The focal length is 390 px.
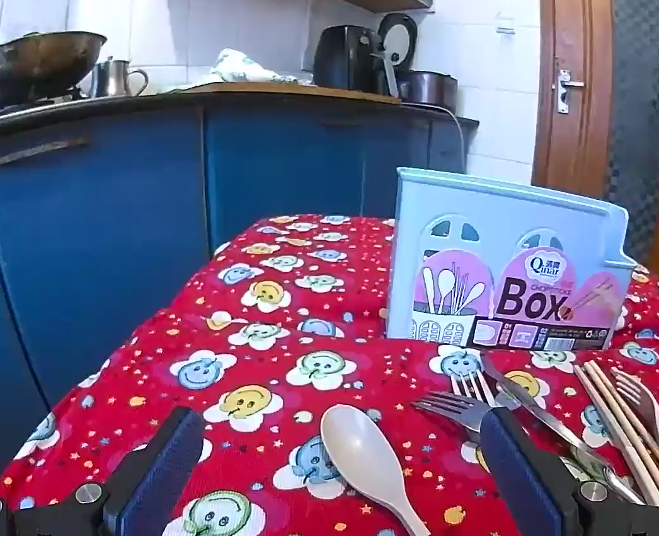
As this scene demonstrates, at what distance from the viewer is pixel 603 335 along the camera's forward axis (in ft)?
0.806

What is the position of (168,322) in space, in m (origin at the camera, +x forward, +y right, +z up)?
(0.272, -0.121, -0.039)

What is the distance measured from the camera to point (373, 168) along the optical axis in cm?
104.3

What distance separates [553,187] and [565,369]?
137.6 centimetres

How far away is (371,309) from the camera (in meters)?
0.319

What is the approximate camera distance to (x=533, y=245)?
0.227 metres

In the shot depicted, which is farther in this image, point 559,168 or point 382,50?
point 559,168

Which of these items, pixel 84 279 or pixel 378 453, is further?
pixel 84 279

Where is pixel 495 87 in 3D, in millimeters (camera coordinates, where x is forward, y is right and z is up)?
(1395, 676, 766)

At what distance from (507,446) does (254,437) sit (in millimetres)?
127

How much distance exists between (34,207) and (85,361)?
268mm

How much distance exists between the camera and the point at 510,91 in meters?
1.357

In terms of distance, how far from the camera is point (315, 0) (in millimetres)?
1315

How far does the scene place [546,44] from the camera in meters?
1.172

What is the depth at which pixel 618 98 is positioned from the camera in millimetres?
1058

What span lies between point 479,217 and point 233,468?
0.197m

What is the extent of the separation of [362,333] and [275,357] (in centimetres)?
8.3

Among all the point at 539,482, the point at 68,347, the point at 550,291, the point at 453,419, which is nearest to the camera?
the point at 539,482

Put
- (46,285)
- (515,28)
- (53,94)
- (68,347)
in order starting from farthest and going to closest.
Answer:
(515,28) > (53,94) > (68,347) > (46,285)

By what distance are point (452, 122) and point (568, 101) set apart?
48.1 centimetres

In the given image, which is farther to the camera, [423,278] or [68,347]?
[68,347]

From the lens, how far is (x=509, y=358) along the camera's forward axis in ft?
0.767

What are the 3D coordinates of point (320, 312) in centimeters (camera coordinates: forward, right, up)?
(31.5, -0.7, -3.6)
